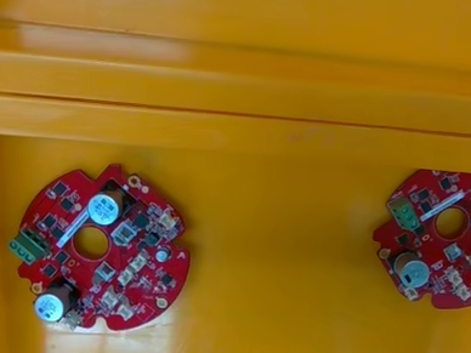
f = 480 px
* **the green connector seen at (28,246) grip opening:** 1.6 cm
